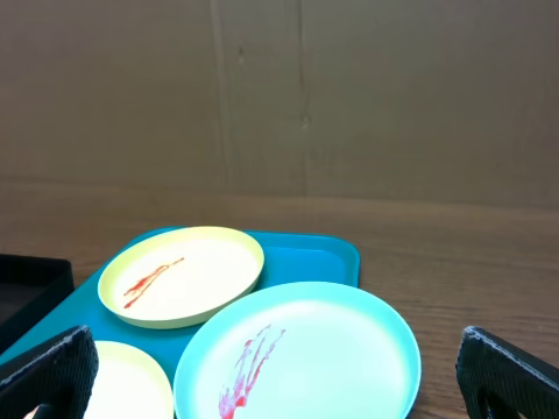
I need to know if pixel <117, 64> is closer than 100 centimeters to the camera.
Yep.
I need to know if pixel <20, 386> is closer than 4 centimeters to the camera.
Nope.
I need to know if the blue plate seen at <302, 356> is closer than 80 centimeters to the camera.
Yep.
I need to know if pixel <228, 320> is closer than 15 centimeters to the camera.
Nope.
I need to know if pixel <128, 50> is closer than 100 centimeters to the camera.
Yep.
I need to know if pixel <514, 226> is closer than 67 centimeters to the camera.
Yep.
